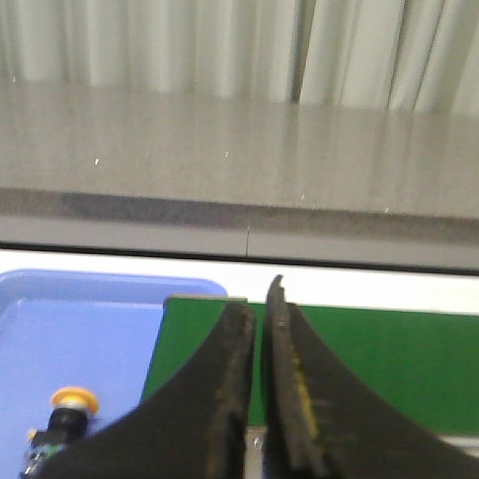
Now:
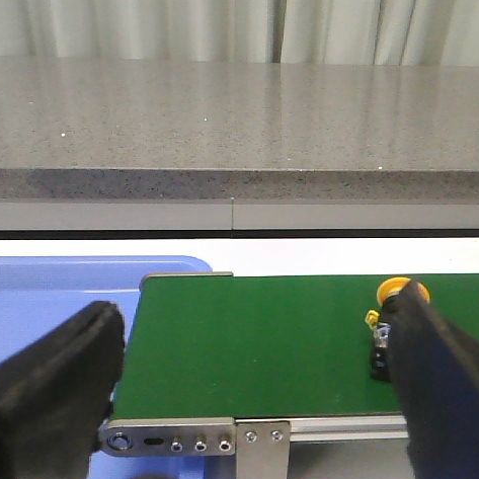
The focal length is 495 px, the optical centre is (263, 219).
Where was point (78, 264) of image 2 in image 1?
[106, 281]
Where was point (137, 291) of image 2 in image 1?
[159, 309]
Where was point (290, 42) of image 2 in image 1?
[309, 84]
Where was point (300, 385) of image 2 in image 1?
hidden
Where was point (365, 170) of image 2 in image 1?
[373, 210]
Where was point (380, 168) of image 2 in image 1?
[387, 209]
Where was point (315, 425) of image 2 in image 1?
hidden
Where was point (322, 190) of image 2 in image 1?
[332, 227]
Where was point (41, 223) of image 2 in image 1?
[71, 241]
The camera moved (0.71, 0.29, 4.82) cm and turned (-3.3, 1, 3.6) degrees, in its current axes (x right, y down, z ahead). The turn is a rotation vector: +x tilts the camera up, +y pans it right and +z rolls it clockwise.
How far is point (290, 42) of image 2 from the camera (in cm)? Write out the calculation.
Same point in image 1: (309, 84)
Lens distortion: small
Without the rotation = (309, 84) rotated by (3.3, -1, -3.6) degrees = (291, 51)
Disparity in y = 51 - 42 = 9 px, too small to triangulate
Depth: about 111.1 cm
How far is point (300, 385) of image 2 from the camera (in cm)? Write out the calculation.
Same point in image 1: hidden, so can't triangulate
Depth: about 33.2 cm
